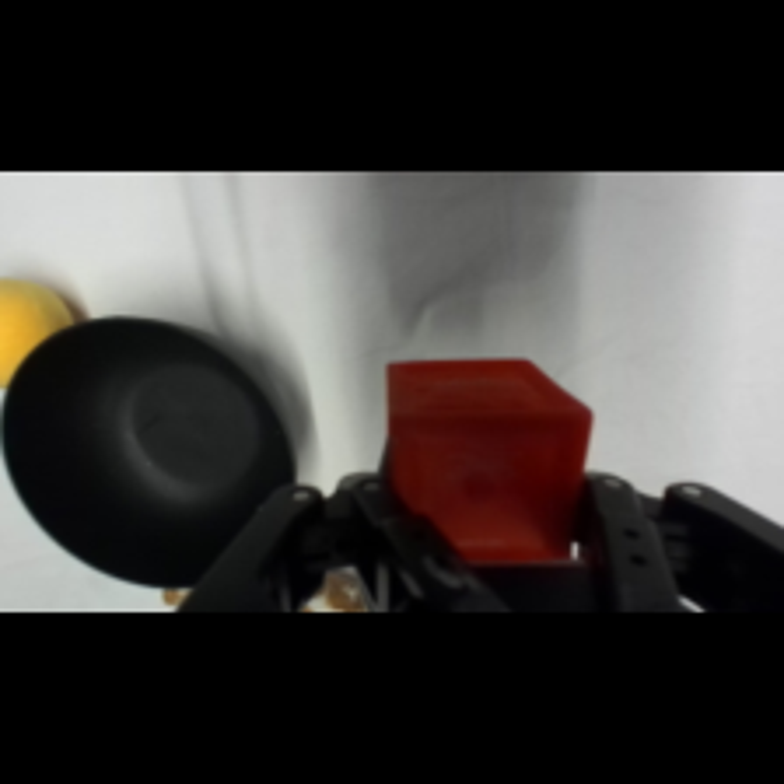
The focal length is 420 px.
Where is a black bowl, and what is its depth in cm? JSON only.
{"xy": [141, 446], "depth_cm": 30.6}
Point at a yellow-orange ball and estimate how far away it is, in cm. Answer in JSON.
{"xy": [29, 313], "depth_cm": 24.6}
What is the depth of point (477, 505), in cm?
12.1
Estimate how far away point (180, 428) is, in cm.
30.3
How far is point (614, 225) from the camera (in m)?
0.256
